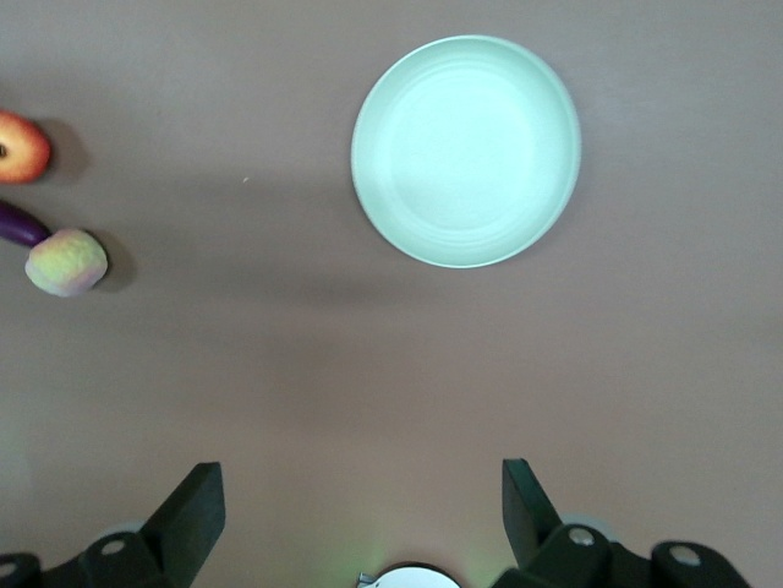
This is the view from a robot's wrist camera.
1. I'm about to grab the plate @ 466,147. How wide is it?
Probably around 9.0 inches.
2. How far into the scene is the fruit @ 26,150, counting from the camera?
Looks like 19.7 inches.
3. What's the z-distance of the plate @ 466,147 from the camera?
I'd say 19.2 inches.
